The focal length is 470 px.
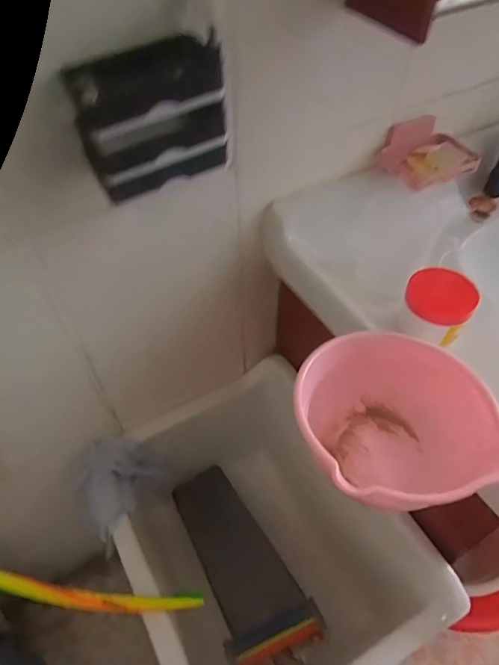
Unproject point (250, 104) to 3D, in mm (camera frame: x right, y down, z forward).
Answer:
(1, -274, 560)

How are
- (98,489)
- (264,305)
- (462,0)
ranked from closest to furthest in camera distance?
(462,0), (98,489), (264,305)

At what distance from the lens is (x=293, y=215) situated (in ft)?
2.067

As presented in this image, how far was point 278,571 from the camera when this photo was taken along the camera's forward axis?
70.0 centimetres

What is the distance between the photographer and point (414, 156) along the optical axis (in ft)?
2.149

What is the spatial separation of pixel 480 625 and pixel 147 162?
3.331 ft

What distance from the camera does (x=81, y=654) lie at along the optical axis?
1.024m

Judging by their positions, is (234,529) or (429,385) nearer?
(429,385)

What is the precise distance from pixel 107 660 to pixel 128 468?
21.39 inches

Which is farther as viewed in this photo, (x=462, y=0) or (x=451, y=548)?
(x=451, y=548)

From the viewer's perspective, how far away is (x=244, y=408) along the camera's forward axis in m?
0.991

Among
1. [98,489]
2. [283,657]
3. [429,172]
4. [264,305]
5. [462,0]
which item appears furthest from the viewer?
[264,305]

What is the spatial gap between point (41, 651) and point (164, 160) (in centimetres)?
108.9

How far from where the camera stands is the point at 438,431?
446 mm

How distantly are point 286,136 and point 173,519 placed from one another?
0.756m

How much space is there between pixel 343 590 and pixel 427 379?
576mm

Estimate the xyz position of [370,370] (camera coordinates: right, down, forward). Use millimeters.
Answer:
(124, 39, 477)

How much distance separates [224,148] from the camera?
447 millimetres

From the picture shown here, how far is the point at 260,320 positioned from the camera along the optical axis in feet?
2.789

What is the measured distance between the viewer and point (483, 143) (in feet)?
2.413

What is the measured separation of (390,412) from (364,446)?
1.87 inches

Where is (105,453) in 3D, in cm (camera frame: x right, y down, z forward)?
(-24.2, 20.3, 78.4)
